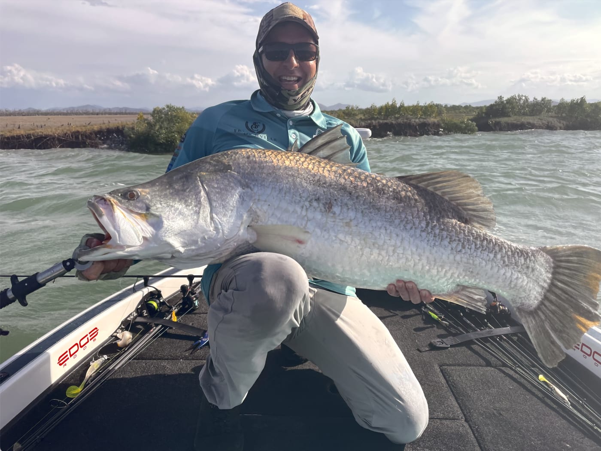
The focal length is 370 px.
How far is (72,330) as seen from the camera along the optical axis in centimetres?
310

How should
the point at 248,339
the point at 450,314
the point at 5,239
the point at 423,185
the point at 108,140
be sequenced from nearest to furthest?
the point at 248,339
the point at 423,185
the point at 450,314
the point at 5,239
the point at 108,140

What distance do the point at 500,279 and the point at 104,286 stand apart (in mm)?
7340

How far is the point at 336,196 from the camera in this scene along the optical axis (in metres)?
2.24

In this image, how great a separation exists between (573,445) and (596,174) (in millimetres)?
19228

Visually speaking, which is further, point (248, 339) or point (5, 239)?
point (5, 239)

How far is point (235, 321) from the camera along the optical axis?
6.77 ft

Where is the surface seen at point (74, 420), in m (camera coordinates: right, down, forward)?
(-1.60, 1.38, 2.59)

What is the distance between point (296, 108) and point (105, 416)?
2802 mm

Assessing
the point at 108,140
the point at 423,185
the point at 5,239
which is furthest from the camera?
the point at 108,140

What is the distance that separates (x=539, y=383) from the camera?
3053 millimetres

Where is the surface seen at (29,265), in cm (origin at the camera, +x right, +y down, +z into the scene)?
(-610, 91, 823)

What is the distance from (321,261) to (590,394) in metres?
2.57

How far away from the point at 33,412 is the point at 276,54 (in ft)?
10.8

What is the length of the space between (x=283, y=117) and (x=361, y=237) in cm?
137

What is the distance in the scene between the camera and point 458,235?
2309 millimetres

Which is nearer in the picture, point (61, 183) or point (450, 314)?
point (450, 314)

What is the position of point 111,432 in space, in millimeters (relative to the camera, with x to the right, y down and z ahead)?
(-1304, 1428, 2518)

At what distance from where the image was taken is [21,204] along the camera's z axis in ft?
43.7

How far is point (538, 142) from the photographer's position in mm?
30031

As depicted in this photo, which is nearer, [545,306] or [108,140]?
[545,306]

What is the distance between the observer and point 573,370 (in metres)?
3.19

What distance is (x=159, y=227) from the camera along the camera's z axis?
1989 millimetres
